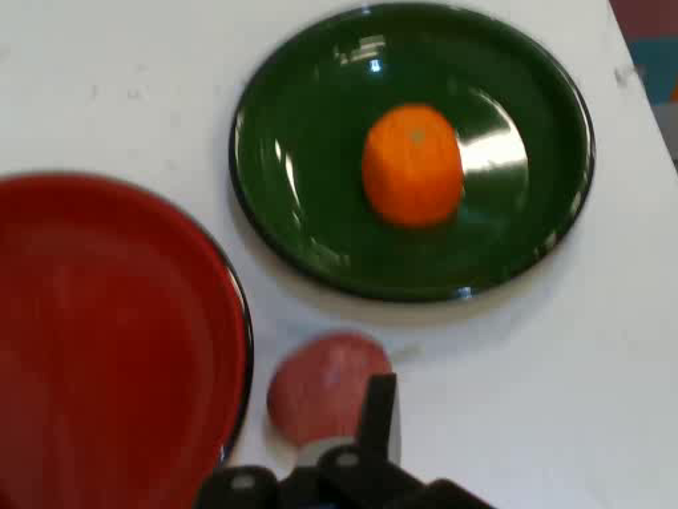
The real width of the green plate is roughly 22.2 cm.
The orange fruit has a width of 6.0 cm.
